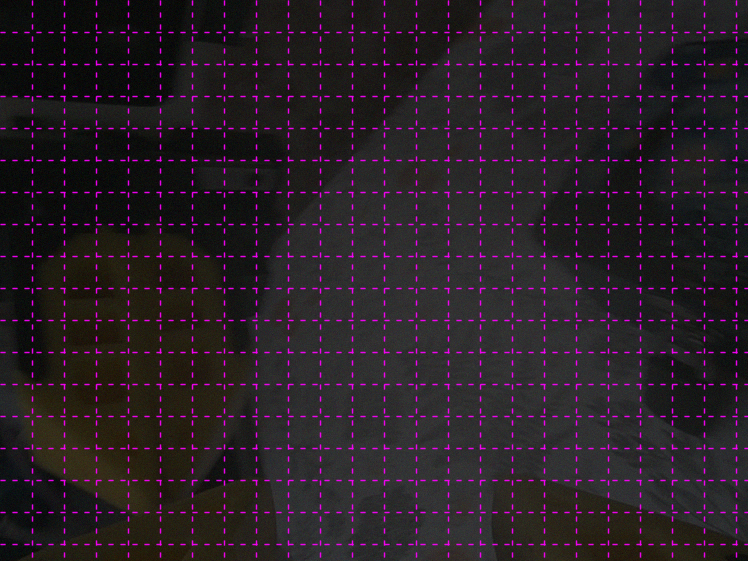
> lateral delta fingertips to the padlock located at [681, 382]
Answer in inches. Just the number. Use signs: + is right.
5
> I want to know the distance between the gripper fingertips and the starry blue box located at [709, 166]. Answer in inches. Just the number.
8
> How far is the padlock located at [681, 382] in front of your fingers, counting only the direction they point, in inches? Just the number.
5
